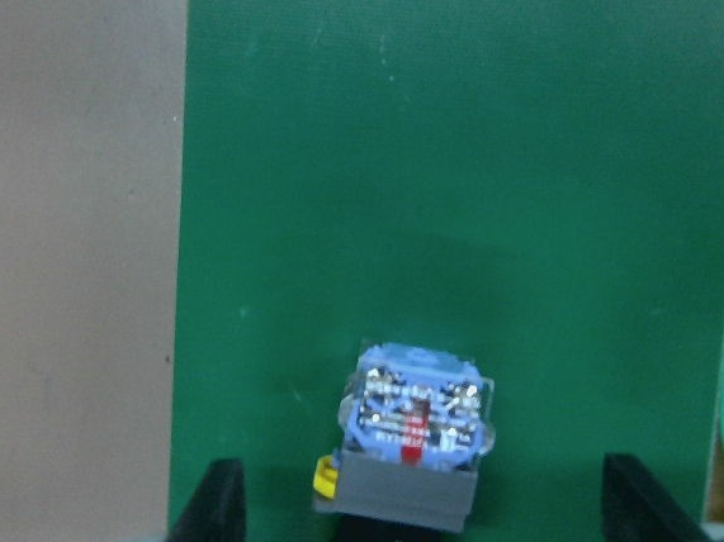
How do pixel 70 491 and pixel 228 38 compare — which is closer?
pixel 228 38

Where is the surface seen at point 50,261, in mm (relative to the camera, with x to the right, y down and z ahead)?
(-123, -4, 236)

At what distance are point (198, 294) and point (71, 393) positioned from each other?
11.7 cm

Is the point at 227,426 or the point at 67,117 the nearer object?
the point at 227,426

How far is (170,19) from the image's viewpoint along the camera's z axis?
22.3 cm

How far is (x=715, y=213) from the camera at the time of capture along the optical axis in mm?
152

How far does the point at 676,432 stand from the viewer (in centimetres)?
15.8

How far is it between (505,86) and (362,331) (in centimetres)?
7.5

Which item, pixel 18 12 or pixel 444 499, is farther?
pixel 18 12

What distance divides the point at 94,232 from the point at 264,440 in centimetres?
12.2

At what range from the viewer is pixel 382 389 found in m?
0.142

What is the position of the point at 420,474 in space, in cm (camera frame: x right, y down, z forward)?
(1.4, 4.8, 14.0)

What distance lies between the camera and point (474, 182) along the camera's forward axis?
0.505 ft

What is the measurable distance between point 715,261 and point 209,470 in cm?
13.9

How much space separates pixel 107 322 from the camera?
0.237 m

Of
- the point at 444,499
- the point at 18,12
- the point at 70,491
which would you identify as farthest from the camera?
the point at 70,491

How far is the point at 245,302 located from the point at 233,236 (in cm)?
1.8

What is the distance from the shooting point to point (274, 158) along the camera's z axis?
0.510 ft

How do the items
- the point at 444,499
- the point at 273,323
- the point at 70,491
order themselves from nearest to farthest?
the point at 444,499 < the point at 273,323 < the point at 70,491

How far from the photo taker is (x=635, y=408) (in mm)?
158

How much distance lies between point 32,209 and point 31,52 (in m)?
0.061

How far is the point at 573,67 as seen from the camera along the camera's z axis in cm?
14.9

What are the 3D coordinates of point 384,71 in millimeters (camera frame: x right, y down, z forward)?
(6, -52, 152)
